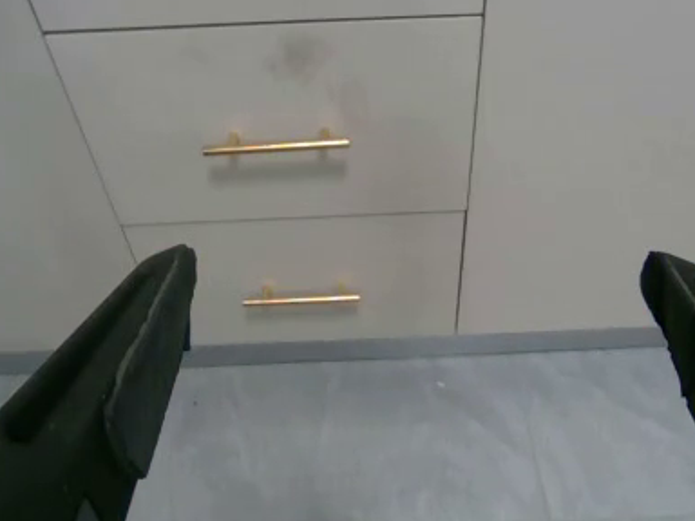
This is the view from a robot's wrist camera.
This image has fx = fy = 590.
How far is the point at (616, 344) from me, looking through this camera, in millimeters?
934mm

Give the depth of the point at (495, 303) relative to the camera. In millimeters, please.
848mm

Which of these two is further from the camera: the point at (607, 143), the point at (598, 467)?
the point at (598, 467)

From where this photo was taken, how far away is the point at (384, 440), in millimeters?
846mm

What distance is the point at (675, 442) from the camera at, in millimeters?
808mm

